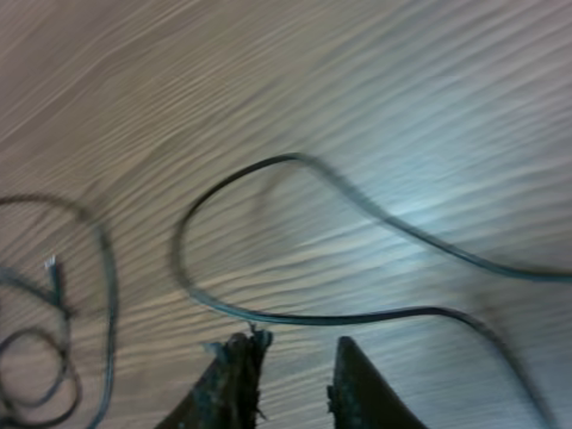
Am I right that the spot at <260, 330> is closer to the camera than the spot at <560, 94>, or not? Format: JSON
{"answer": false}
Determine whether the spot at <37, 91> is positioned at a distance of less than 170 millimetres from the camera. Format: JSON
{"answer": false}
Give me the depth of the spot at <26, 333>. Give it in mm. Format: JSON
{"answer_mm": 393}
What depth would a depth sensor at the camera report for the spot at <269, 193>, in mm? Format: JSON
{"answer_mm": 282}
The spot at <272, 261> closer than 500 millimetres to the lens? Format: JSON
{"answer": true}
What's the range from the camera to the spot at <231, 99>, in mm? Format: JSON
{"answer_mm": 296}
